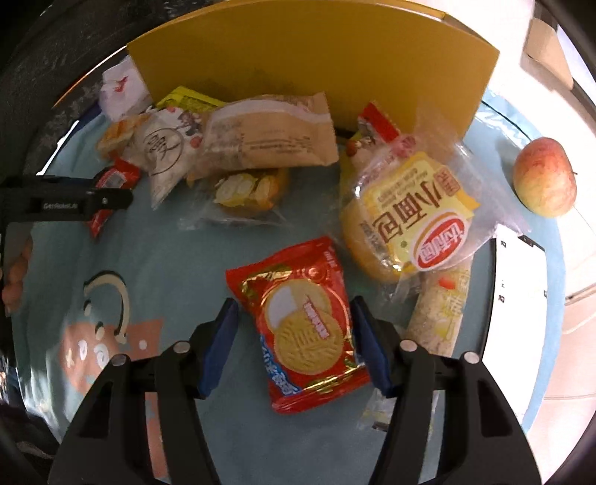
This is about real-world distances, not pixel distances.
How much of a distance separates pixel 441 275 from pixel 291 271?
7.9cm

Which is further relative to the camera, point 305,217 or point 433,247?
point 305,217

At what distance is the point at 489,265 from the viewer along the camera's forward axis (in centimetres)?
12.2

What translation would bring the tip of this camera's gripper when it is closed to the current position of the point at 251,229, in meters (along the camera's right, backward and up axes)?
(-0.030, -0.018, 0.046)

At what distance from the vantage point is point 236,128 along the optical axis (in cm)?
11.2

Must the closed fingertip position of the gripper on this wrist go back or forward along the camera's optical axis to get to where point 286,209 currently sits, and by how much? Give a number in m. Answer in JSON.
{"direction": "forward", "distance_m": 0.022}

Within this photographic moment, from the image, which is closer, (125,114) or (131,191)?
(131,191)

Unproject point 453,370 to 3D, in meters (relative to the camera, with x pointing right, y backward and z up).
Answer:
(0.058, -0.060, -0.046)

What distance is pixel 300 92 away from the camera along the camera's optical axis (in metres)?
0.14

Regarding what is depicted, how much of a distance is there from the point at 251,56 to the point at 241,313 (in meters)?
0.17

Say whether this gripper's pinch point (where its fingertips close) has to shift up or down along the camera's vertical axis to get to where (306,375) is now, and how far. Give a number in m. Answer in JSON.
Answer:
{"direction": "down", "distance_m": 0.020}

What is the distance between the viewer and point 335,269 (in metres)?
0.11

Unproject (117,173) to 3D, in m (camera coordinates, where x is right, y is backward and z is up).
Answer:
(-0.172, -0.164, 0.068)

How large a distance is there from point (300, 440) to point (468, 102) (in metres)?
0.22

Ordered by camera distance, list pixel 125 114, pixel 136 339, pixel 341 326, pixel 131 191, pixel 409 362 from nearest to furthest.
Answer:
1. pixel 409 362
2. pixel 341 326
3. pixel 136 339
4. pixel 131 191
5. pixel 125 114

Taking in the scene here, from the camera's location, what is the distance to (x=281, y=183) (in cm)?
13.1

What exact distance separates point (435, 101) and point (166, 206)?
0.679ft

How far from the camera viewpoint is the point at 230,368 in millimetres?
113

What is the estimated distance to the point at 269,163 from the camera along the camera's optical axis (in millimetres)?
113

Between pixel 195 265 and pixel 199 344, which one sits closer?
pixel 199 344

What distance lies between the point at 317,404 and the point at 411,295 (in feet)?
0.27

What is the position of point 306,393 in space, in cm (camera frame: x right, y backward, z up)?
(0.5, -8.6, -6.5)

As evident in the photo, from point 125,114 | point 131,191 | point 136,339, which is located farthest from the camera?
point 125,114

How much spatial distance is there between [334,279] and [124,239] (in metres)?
0.17

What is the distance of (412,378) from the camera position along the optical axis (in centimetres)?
5.6

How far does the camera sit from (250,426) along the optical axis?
0.320ft

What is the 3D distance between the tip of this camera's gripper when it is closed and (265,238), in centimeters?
4.7
